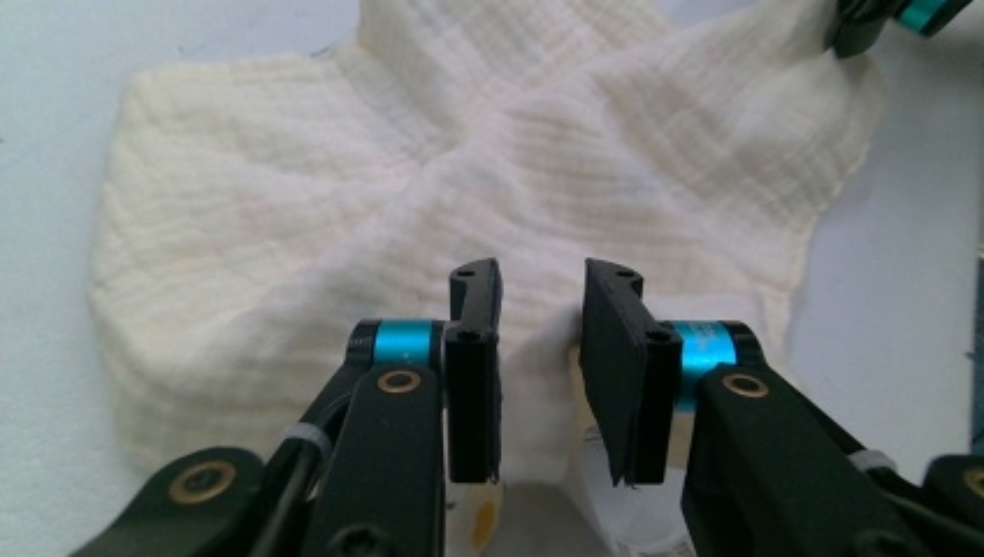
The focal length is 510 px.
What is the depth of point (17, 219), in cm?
14.8
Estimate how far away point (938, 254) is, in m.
0.196
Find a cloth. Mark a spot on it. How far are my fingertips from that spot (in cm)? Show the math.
Where the fingertips would meet: pixel (535, 311), depth ≈ 11.4 cm
Cloth: pixel (544, 133), depth ≈ 16.7 cm
Ahead = object depth − fingertip depth = 16.7 − 11.4 = 5.3 cm
Right of the fingertips ≈ 0.8 cm
Down from the fingertips ≈ -5.5 cm
Distance = √(ahead² + right² + down²) = √(5.3² + 0.8² + (-5.5)²) = 7.7 cm
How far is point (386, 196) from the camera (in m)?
0.163
